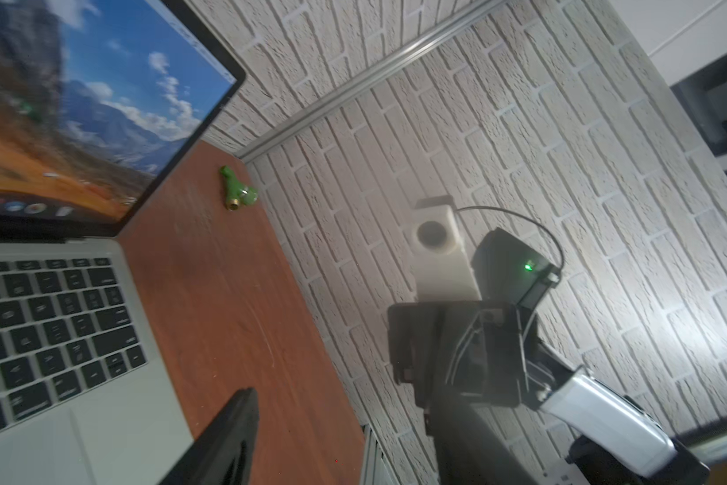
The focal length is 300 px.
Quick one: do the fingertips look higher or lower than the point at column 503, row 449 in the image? higher
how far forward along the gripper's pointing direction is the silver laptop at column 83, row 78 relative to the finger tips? 15.0cm
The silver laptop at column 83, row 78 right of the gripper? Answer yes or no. no
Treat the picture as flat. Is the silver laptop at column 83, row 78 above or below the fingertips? above
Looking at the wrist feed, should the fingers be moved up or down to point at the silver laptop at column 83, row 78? up
